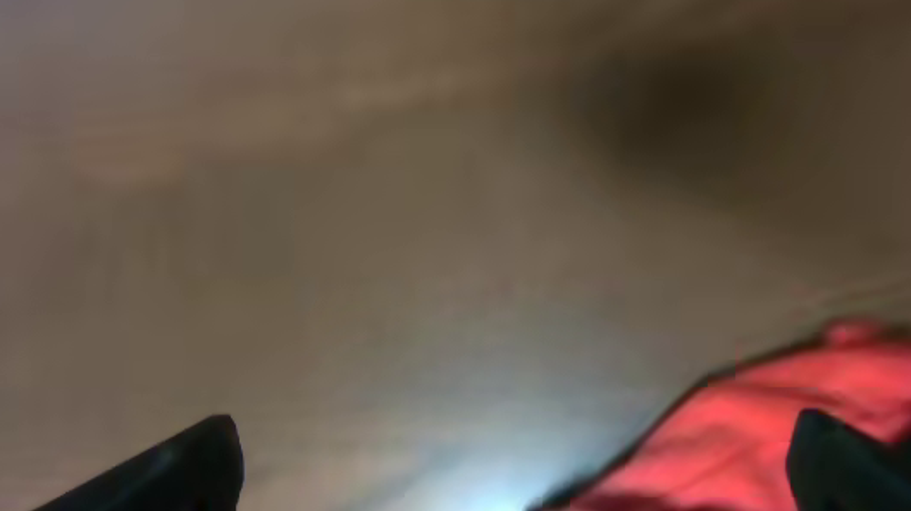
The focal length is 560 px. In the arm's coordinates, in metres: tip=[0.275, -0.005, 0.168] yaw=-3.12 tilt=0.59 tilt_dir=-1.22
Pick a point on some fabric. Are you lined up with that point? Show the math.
Fabric: pixel (689, 506)
Going straight down, the gripper lands at: (589, 371)
Gap right in the picture ≈ 0.044 m
Gap up in the picture ≈ -0.055 m
Picture right, in the arm's axes = (cos(yaw), sin(yaw)) = (cos(-3.12), sin(-3.12)) = (-1.000, -0.022)
Picture up, in the arm's axes = (-sin(yaw), cos(yaw)) = (0.022, -1.000)
Move = gap right · picture right + gap up · picture up = 0.044 · (-1.000, -0.022) + (-0.055) · (0.022, -1.000) = (-0.045, 0.054) m
New position = tip + move = (0.275, -0.005) + (-0.045, 0.054) = (0.230, 0.049) m
Distance to move = √((-0.045)² + 0.054²) = 0.070 m
Lined up (within 0.02 m)? 0.070 ≥ 0.02, so no
